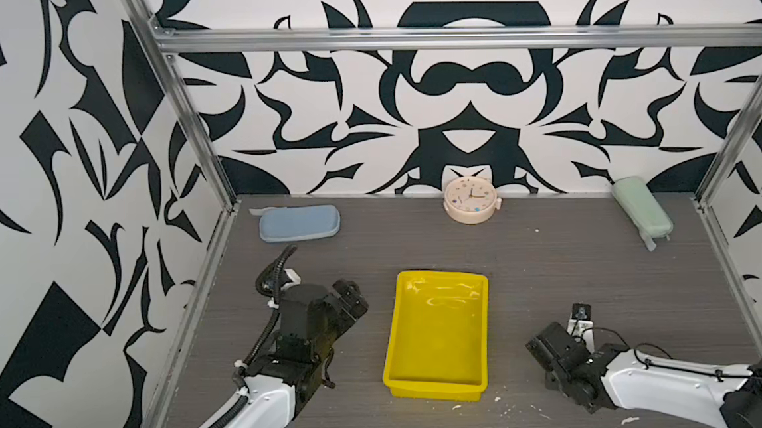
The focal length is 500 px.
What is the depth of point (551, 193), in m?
1.279
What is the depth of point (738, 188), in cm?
115.4
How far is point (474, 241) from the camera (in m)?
1.162
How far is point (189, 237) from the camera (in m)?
1.124
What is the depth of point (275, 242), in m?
1.140
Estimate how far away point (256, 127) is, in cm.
112.4
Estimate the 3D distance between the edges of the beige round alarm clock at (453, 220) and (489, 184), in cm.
13.5
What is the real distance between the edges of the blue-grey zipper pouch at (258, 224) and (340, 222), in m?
0.190
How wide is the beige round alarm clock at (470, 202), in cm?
13.0
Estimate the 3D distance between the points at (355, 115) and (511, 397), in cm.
67.7
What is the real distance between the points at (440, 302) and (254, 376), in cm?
49.6
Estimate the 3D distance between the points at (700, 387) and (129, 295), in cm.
92.7
